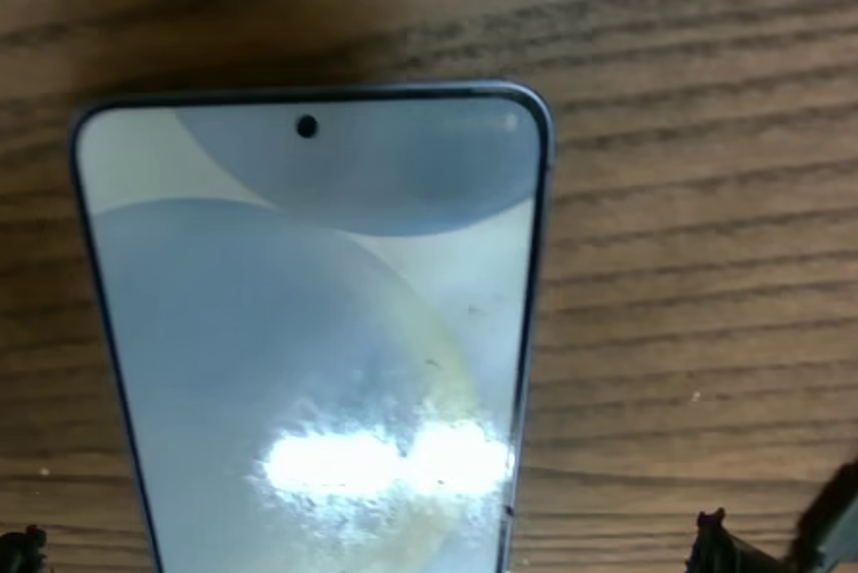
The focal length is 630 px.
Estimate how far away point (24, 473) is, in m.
0.13
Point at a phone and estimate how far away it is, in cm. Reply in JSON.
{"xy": [313, 220], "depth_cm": 10.2}
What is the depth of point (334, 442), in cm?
12.0
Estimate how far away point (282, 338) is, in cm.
11.0
